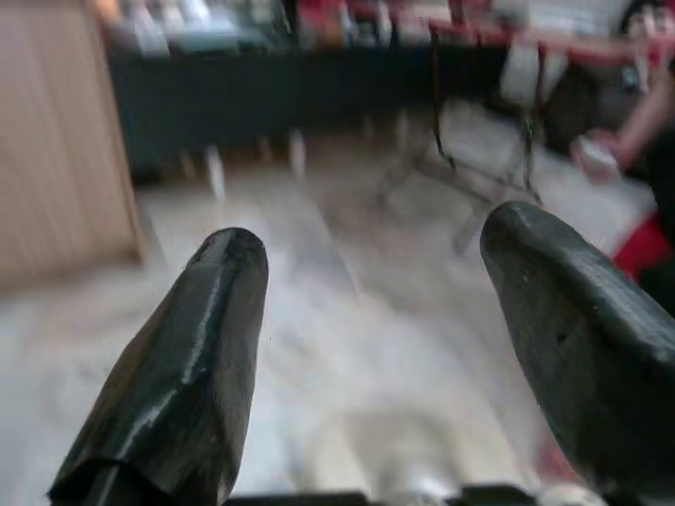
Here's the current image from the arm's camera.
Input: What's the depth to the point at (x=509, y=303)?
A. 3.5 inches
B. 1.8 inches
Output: A. 3.5 inches
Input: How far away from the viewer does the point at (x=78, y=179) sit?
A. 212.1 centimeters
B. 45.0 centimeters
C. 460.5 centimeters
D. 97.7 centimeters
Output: D. 97.7 centimeters
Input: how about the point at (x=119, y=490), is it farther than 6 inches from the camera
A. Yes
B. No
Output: B. No
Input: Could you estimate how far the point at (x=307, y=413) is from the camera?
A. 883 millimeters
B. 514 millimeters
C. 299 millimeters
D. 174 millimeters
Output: A. 883 millimeters
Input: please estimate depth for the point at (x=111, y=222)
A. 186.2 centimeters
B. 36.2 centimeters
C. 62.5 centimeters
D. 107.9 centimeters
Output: D. 107.9 centimeters
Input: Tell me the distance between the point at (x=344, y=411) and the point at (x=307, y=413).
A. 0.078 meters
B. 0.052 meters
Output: A. 0.078 meters
